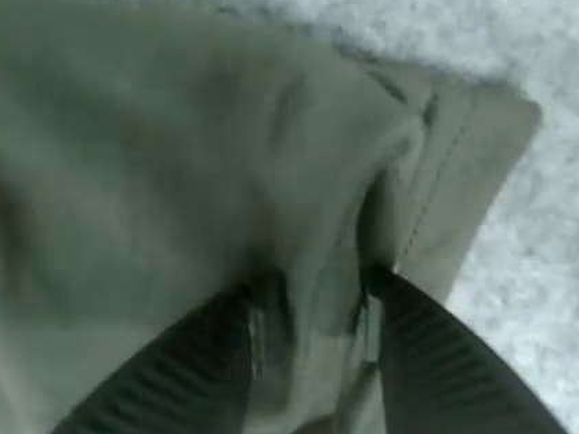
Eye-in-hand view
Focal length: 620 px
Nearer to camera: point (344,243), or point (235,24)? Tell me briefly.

Point (235,24) is in front.

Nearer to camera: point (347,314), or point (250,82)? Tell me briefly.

Point (250,82) is in front.

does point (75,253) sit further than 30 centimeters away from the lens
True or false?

False

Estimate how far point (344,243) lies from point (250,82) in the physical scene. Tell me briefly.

About 3.5 centimeters, straight-line.

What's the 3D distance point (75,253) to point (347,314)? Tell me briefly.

Just about 5.2 centimeters.

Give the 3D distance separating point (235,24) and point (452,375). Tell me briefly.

~6.3 centimeters

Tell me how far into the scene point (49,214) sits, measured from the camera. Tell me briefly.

Maybe 10.8 centimeters.

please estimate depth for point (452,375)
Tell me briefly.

That's 9.7 centimeters.

